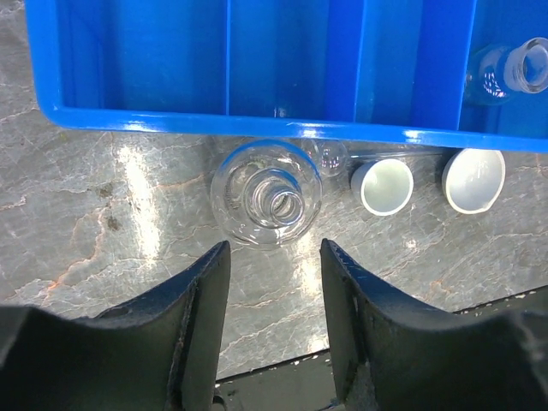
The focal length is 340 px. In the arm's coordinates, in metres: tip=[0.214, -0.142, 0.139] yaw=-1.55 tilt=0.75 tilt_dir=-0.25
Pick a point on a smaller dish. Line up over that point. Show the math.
Smaller dish: at (381, 183)
Where the gripper would land: (249, 218)
Offset right in the image ≈ 0.119 m
Offset up in the image ≈ 0.017 m
Image right, in the arm's axes = (cos(yaw), sin(yaw)) = (cos(-1.55), sin(-1.55)) = (0.021, -1.000)
Image up, in the arm's axes = (-sin(yaw), cos(yaw)) = (1.000, 0.021)
Move = offset right · image right + offset up · image up = 0.119 · (0.021, -1.000) + 0.017 · (1.000, 0.021) = (0.019, -0.119) m
Goal = tip + move = (0.214, -0.142) + (0.019, -0.119) = (0.233, -0.261) m
Length of the move = √(0.019² + (-0.119)²) = 0.121 m
Already lined up (within 0.02 m)? 0.121 ≥ 0.02, so no
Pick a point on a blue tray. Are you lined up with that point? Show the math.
Blue tray: at (368, 70)
Where the gripper would land: (249, 218)
Offset right in the image ≈ 0.108 m
Offset up in the image ≈ 0.109 m
Image right, in the arm's axes = (cos(yaw), sin(yaw)) = (cos(-1.55), sin(-1.55)) = (0.021, -1.000)
Image up, in the arm's axes = (-sin(yaw), cos(yaw)) = (1.000, 0.021)
Move = offset right · image right + offset up · image up = 0.108 · (0.021, -1.000) + 0.109 · (1.000, 0.021) = (0.111, -0.106) m
Goal = tip + move = (0.214, -0.142) + (0.111, -0.106) = (0.325, -0.248) m
Length of the move = √(0.111² + (-0.106)²) = 0.153 m
Lined up (within 0.02 m)? 0.153 ≥ 0.02, so no
